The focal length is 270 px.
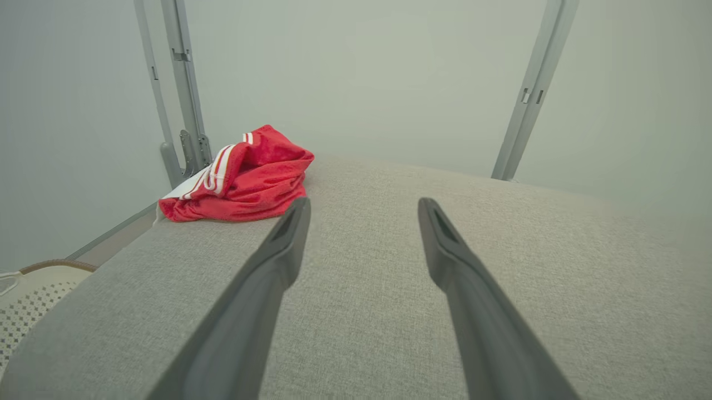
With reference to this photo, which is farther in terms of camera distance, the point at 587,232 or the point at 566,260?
the point at 587,232

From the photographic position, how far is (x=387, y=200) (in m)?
0.39

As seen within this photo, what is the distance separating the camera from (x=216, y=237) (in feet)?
1.02

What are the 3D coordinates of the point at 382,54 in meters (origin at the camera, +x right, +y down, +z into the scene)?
(0.075, -0.374, 0.731)

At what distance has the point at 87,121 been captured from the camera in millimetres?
600

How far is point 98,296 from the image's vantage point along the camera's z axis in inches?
9.65

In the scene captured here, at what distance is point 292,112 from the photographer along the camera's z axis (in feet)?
2.82

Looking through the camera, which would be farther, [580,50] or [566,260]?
[580,50]

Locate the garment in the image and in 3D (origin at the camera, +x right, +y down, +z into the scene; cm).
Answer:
(245, 181), at (-13.7, -1.3, 33.7)

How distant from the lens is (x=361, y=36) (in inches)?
28.45

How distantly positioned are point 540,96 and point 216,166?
791 mm

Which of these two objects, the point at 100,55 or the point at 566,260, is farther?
the point at 100,55

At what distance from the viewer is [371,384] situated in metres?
0.20

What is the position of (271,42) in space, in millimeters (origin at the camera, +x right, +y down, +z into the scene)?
(-241, -434, 775)

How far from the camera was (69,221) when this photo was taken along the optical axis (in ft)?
1.98

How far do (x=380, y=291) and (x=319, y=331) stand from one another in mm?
67

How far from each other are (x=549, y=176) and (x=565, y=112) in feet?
0.62

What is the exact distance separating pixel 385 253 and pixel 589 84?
0.76 m
